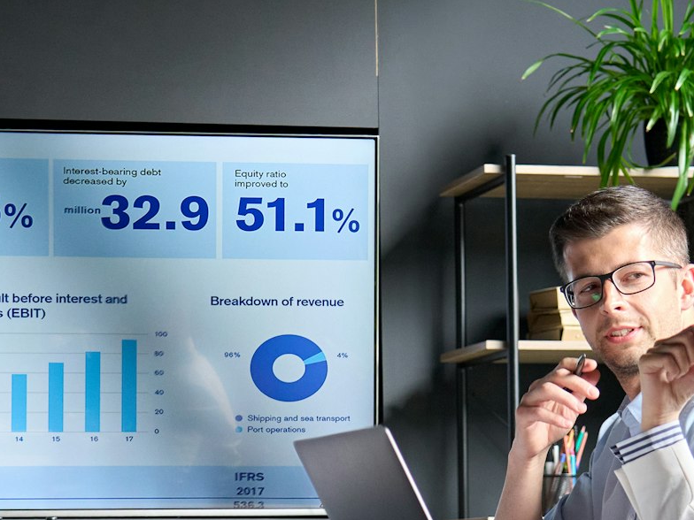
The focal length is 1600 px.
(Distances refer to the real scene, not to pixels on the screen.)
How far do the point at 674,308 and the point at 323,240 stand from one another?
189 cm

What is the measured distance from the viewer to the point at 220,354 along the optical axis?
14.7ft

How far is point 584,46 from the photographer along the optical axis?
4880mm

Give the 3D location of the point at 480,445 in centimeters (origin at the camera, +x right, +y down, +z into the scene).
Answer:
(38, 54, 466)

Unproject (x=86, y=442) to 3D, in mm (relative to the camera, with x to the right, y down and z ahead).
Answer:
(-715, 502, 4356)

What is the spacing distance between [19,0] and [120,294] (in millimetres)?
913

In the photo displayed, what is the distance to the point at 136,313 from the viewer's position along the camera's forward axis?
445 centimetres

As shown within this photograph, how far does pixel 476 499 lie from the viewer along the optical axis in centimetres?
464

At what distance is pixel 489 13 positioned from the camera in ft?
16.0

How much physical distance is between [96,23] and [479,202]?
1.24 metres

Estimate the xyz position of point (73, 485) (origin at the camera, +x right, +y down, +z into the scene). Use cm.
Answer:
(-75, 62, 434)

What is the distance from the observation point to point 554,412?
2.31 metres

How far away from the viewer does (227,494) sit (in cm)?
444

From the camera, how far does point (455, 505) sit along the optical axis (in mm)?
4587

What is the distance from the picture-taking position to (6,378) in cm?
433

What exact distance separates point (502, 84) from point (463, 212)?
1.39 feet

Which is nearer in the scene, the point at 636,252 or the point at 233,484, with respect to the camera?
the point at 636,252

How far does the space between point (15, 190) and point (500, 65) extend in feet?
4.90

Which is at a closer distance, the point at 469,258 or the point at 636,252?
the point at 636,252

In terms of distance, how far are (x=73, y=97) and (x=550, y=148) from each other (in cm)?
141

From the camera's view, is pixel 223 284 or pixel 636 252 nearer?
pixel 636 252
